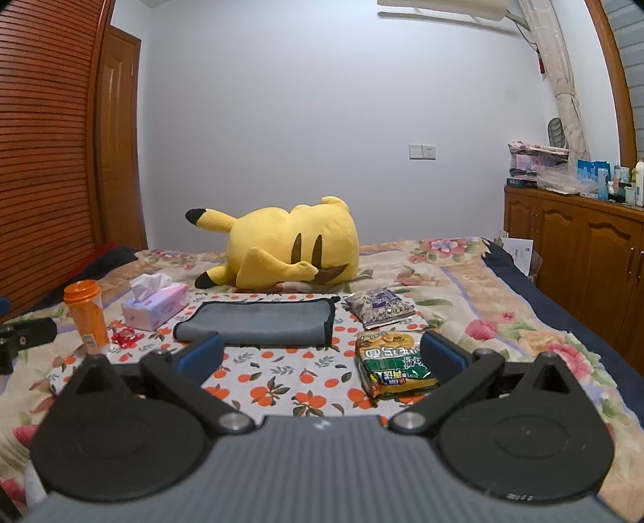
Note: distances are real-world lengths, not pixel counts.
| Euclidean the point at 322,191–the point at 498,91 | 1.42 metres |
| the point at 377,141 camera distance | 1.71 metres |
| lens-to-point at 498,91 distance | 1.51 metres |
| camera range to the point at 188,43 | 1.56 metres |
